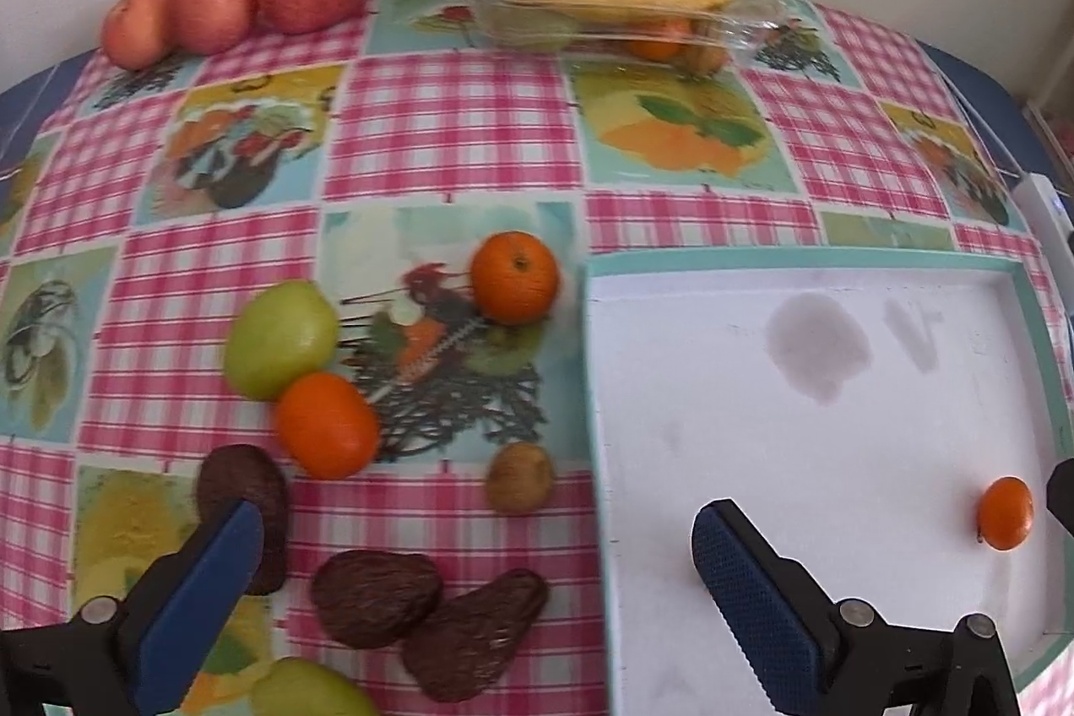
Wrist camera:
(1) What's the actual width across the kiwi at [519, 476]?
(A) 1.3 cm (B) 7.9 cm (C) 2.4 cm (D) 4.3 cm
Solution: (C)
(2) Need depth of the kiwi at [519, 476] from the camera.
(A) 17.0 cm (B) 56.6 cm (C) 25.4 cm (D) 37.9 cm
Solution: (A)
